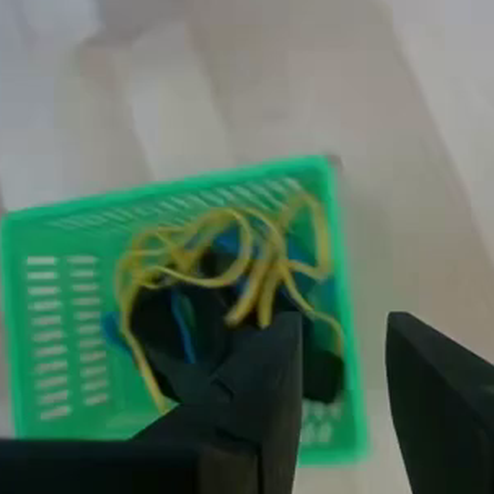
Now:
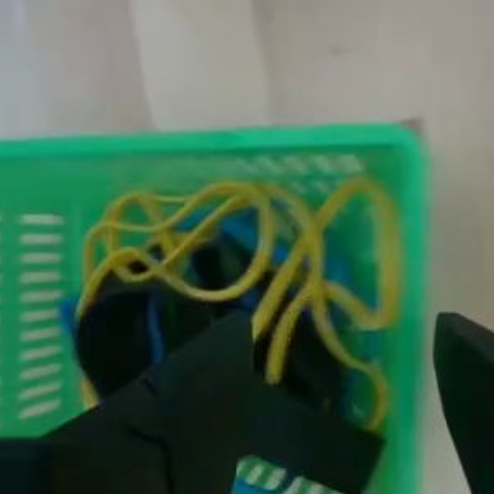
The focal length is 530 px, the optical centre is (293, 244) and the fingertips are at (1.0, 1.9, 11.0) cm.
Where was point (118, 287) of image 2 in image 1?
[149, 294]
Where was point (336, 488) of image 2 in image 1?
[318, 398]
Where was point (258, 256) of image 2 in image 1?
[241, 257]
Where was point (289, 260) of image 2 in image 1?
[262, 255]
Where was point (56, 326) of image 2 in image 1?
[99, 336]
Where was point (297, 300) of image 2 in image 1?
[272, 279]
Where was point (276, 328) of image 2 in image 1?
[260, 300]
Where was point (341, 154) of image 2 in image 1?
[283, 174]
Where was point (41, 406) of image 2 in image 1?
[98, 396]
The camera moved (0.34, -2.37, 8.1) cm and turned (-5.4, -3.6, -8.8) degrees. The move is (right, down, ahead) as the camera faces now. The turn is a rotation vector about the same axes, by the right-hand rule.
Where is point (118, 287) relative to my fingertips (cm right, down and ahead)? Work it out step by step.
Same point in image 1: (149, 294)
Lens distortion: small
Without the rotation = (149, 294) rotated by (5.4, 3.6, 8.8) degrees = (182, 224)
Disparity in x = 182 - 118 = 64 px
Pixels from centre = 182 - 293 = -111 px
Depth = (focal length * move right - pixels from centre * move ahead) / disparity = (530 * 0.34 - (-111) * 8.1) / 64 = (180.2 - (-899.1)) / 64 = 1079.3 / 64 = 16.9 cm
Right of the camera = (x - centre x) * depth / focal length = (118 - 293) * 16.9 / 530 = -5.6 cm
Down from the camera = (y - centre y) * depth / focal length = (287 - 244) * 16.9 / 530 = 1.4 cm
From the fingertips = (right, down, depth) - fingertips = (-5.6, 1.4, 16.9) - (1.0, 1.9, 11.0) = (-6.6, -0.5, 5.9) cm
Between the fingers? no
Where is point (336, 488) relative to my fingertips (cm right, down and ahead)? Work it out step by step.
Same point in image 1: (318, 398)
Lens distortion: small
Without the rotation = (318, 398) rotated by (5.4, 3.6, 8.8) degrees = (331, 350)
Disparity in y = 350 - 488 = -138 px
Pixels from centre = 350 - 244 = 106 px
Depth = (focal length * move down - pixels from centre * move ahead) / disparity = (530 * (-2.37) - 106 * 8.1) / (-138) = (-1256.1 - 858.6) / (-138) = -2114.7 / (-138) = 15.3 cm
Right of the camera = (x - centre x) * depth / focal length = (336 - 293) * 15.3 / 530 = 1.2 cm
Down from the camera = (y - centre y) * depth / focal length = (488 - 244) * 15.3 / 530 = 7.0 cm
From the fingertips = (right, down, depth) - fingertips = (1.2, 7.0, 15.3) - (1.0, 1.9, 11.0) = (0.2, 5.1, 4.3) cm
Between the fingers? no
